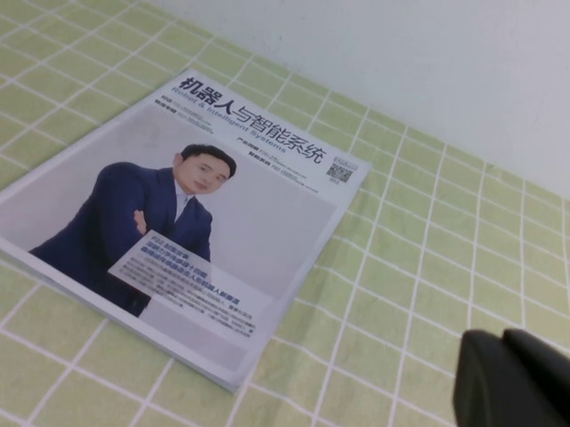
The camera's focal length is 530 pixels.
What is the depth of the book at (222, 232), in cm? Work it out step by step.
Real size: about 21.6 cm
Endpoints: (72, 144), (304, 280)
Size in pixels = sqrt((304 - 72)^2 + (280 - 144)^2) = 269 px
Depth = focal length * real size / size in pixels = 530 * 21.6 / 269 = 42.6 cm
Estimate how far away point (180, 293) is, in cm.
36.9
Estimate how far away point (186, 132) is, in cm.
48.9
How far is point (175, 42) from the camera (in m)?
0.591
